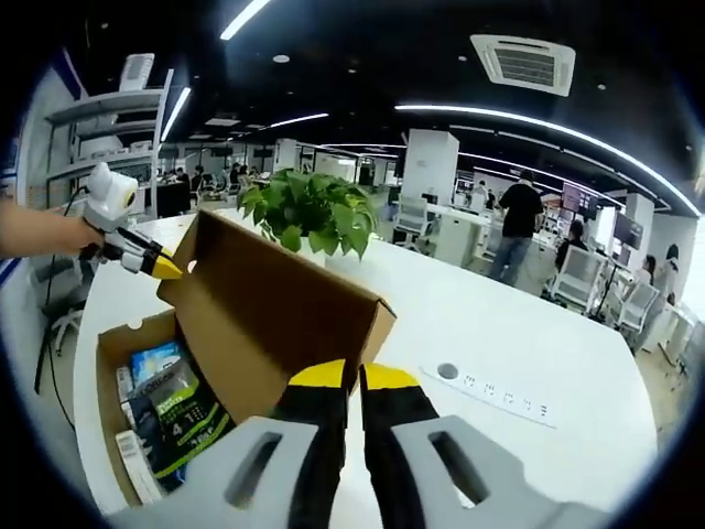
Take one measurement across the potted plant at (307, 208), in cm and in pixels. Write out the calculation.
True span ≈ 15.2 cm
Edges: (303, 237), (313, 174)
Span in the image = sqrt((313 - 303)^2 + (237 - 174)^2) = 64 px
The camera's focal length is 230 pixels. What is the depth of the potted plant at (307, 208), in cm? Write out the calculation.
Depth = focal length * true span / span in the image = 230 * 15.2 / 64 = 54.6 cm
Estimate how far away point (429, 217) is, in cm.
319.6
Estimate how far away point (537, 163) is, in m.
4.133
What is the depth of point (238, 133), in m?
5.265
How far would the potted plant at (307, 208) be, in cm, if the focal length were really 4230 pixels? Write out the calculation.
Depth = focal length * true span / span in the image = 4230 * 15.2 / 64 = 1004.6 cm
